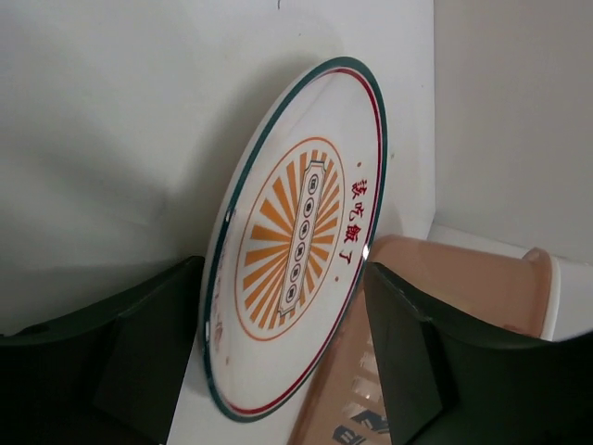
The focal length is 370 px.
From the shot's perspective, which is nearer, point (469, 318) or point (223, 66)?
point (469, 318)

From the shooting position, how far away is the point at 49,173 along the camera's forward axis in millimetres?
88

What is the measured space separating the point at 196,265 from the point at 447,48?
39.6cm

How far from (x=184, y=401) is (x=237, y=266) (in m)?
0.067

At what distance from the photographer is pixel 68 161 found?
0.301 ft

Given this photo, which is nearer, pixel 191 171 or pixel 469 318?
pixel 469 318

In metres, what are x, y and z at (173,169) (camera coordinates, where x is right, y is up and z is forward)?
(-0.042, 0.019, 0.123)

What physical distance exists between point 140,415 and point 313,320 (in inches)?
7.13

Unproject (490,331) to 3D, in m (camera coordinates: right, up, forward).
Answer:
(0.041, -0.022, 0.077)

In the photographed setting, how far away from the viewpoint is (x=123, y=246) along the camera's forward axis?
0.114m

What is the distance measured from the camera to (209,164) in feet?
0.453

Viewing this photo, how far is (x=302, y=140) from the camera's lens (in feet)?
0.616

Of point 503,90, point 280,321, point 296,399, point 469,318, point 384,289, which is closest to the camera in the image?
point 469,318

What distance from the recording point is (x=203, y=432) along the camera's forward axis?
189 mm

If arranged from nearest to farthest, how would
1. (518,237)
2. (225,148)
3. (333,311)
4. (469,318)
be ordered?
(469,318), (225,148), (333,311), (518,237)

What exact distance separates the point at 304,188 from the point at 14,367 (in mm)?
165

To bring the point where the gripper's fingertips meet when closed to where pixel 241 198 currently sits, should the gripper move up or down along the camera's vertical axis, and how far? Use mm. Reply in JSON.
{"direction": "up", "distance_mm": 28}

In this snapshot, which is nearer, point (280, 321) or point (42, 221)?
point (42, 221)

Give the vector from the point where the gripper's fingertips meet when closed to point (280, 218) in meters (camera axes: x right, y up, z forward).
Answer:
(-0.002, 0.021, 0.041)

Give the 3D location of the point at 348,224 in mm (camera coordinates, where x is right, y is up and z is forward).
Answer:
(40, 1, 277)

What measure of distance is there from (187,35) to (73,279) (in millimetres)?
81

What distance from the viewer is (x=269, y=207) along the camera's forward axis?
0.178m

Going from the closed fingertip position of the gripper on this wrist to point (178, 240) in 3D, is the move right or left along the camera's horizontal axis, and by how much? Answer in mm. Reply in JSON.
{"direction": "left", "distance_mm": 37}

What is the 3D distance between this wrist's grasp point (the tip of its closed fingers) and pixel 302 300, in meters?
0.106

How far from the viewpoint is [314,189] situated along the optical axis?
217 millimetres

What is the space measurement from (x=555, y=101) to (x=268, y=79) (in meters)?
0.411

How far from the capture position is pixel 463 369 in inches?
2.44
